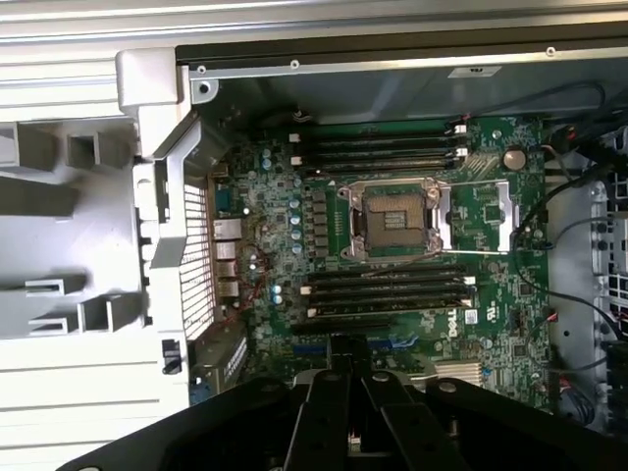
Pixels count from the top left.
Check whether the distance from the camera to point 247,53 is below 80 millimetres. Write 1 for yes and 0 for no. 0
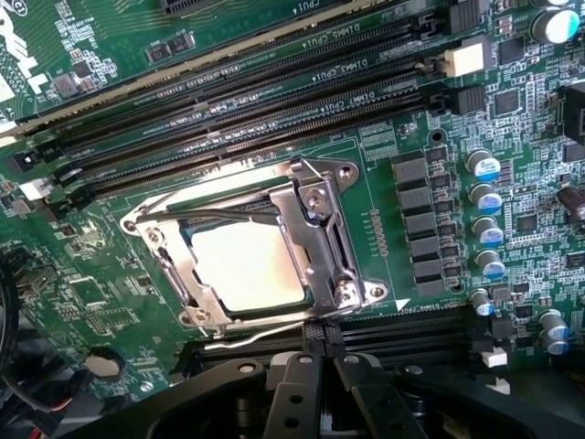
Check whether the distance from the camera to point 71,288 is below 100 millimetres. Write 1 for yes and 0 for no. 0
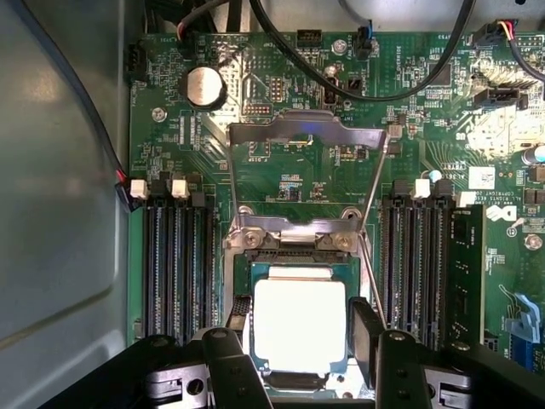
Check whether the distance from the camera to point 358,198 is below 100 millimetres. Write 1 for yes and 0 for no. 0
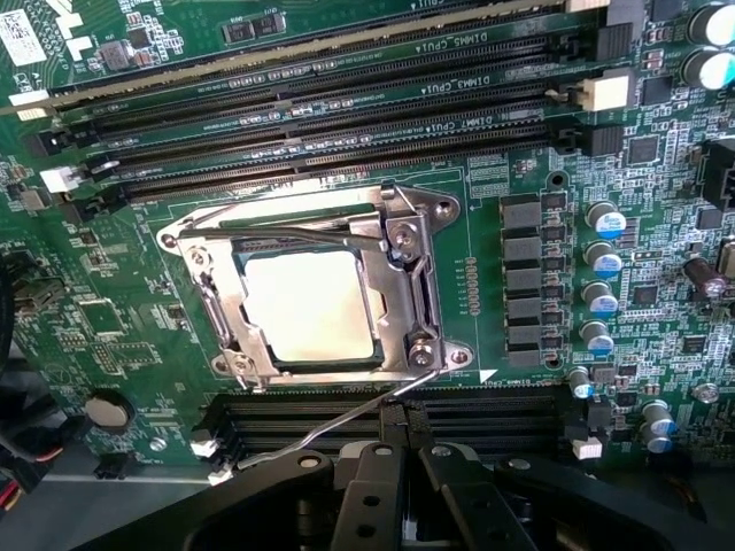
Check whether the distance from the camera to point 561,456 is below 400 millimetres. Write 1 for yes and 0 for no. 1
